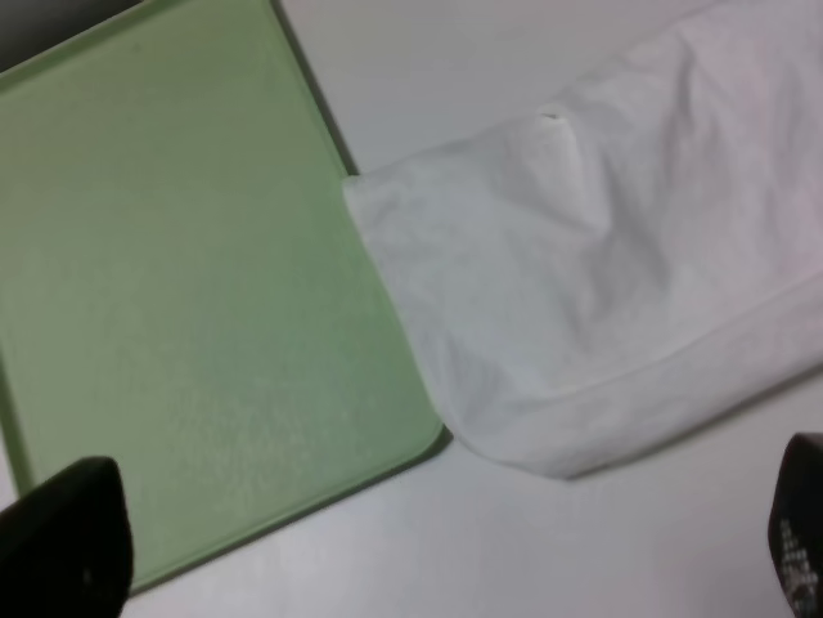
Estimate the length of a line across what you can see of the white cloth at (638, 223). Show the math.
Actual size ~ 21.0 cm
Edges: (572, 86), (727, 410)
Size in pixels = sqrt((727 - 572)**2 + (410 - 86)**2) = 359 px
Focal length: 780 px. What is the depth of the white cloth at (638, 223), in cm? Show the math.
Depth = focal length * actual size / size in pixels = 780 * 21.0 / 359 = 45.6 cm
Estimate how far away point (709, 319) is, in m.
0.436
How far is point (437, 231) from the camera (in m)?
0.476
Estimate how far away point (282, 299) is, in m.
0.480
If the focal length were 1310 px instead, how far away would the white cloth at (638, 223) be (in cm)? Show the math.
Depth = focal length * actual size / size in pixels = 1310 * 21.0 / 359 = 76.6 cm
